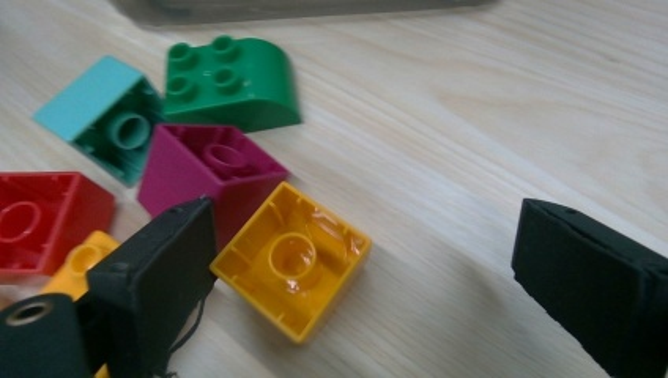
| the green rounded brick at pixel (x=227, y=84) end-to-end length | 4.7 centimeters |
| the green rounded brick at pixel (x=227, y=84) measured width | 3.1 centimeters |
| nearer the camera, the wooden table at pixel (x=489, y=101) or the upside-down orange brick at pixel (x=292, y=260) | the upside-down orange brick |
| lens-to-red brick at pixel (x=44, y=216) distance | 10.4 centimeters |
